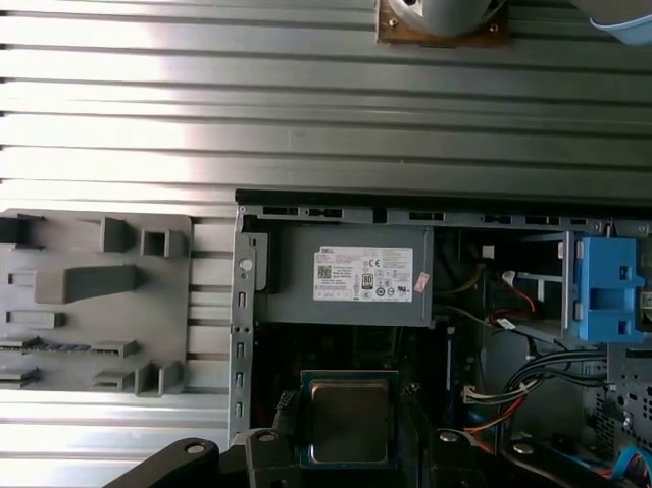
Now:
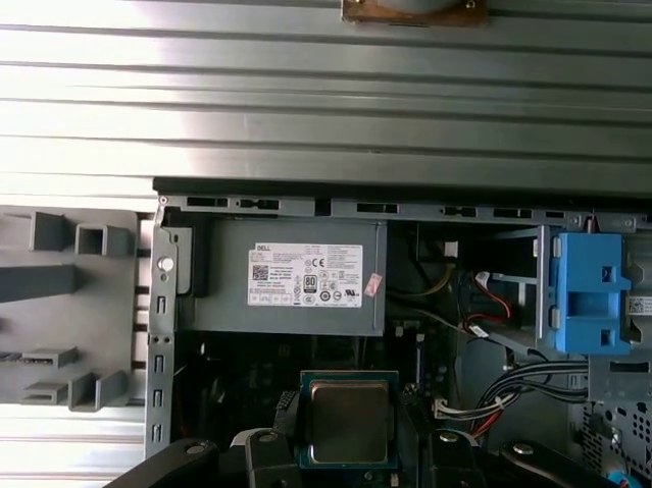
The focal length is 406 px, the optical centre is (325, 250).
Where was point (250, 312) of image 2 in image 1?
[316, 306]
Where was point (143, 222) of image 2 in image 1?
[196, 226]
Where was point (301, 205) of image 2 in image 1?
[361, 213]
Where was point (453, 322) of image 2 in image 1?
[480, 316]
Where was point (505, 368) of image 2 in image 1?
[528, 357]
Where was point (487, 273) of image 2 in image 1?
[513, 272]
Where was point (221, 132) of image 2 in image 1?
[267, 144]
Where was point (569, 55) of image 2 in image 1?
[584, 74]
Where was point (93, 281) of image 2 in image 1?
[152, 280]
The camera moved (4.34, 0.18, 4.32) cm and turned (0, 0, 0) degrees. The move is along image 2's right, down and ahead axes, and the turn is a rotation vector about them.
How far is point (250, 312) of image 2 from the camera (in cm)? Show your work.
Match in image 1: (316, 306)
Lens distortion: small
With the camera's turn undone = (316, 306) rotated by (0, 0, 0) degrees = (316, 306)
Disparity in x = 316 - 250 = 66 px
Pixels from centre = 316 - 325 = -9 px
Depth = (focal length · move right - pixels from centre · move ahead) / disparity = (406 · 4.34 - (-9) · 4.32) / 66 = (1762.04 - (-38.88)) / 66 = 1800.92 / 66 = 27.3 cm
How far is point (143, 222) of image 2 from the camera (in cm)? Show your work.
Match in image 1: (196, 226)
Lens distortion: small
With the camera's turn undone = (196, 226) rotated by (0, 0, 0) degrees = (196, 226)
Disparity in x = 196 - 143 = 53 px
Pixels from centre = 196 - 325 = -129 px
Depth = (focal length · move right - pixels from centre · move ahead) / disparity = (406 · 4.34 - (-129) · 4.32) / 53 = (1762.04 - (-557.28)) / 53 = 2319.32 / 53 = 43.8 cm
